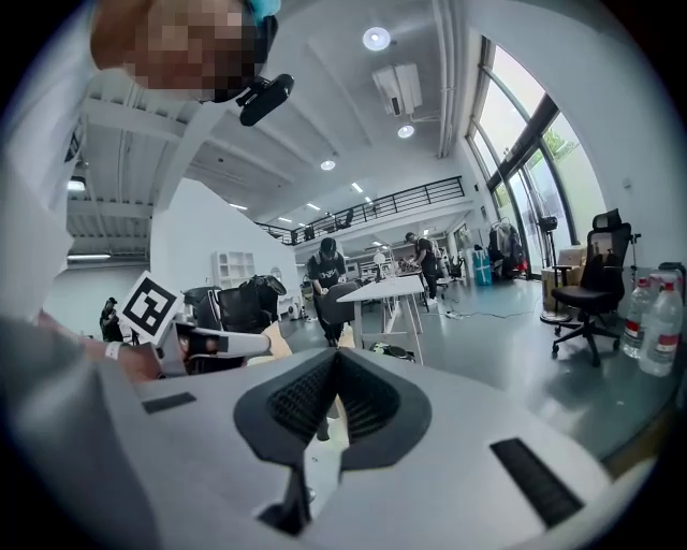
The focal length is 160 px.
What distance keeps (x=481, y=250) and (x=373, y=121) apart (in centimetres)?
504.6

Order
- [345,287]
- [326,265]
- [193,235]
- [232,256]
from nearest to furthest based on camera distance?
1. [345,287]
2. [326,265]
3. [193,235]
4. [232,256]

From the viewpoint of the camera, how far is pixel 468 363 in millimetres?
1016

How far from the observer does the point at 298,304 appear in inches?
165.00

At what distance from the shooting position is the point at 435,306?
2.72 m

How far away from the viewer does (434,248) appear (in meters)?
2.91

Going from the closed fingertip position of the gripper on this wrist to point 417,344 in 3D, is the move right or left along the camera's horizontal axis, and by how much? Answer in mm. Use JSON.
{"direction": "right", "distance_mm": 502}

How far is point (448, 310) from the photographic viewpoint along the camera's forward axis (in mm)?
2318

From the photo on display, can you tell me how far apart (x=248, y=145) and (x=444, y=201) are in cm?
705.4

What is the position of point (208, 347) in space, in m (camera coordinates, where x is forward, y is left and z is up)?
(0.144, 0.154, -0.087)

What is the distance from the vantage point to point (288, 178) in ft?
20.99

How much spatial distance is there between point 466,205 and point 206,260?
7.34 meters

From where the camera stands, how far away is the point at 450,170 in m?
4.60

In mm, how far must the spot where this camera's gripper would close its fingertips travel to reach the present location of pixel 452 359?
1579

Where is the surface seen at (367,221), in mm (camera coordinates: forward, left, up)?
(5875, -909, 1864)

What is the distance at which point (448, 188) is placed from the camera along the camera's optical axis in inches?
185.30

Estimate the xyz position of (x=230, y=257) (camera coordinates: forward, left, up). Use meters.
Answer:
(3.319, 2.624, 0.334)

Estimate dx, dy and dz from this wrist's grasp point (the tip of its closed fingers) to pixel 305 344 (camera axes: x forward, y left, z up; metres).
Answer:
(2.111, 0.546, -1.007)

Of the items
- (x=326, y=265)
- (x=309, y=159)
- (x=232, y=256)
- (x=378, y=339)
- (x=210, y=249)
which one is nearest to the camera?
(x=378, y=339)

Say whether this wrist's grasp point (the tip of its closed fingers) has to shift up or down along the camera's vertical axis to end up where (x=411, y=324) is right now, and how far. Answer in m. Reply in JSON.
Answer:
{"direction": "down", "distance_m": 0.298}

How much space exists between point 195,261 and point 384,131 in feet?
21.74

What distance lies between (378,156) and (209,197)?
5.80 metres

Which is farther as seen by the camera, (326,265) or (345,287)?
(326,265)

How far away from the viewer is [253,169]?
17.859ft

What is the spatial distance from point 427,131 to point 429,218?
305.3 cm

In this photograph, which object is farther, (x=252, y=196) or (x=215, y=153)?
(x=252, y=196)
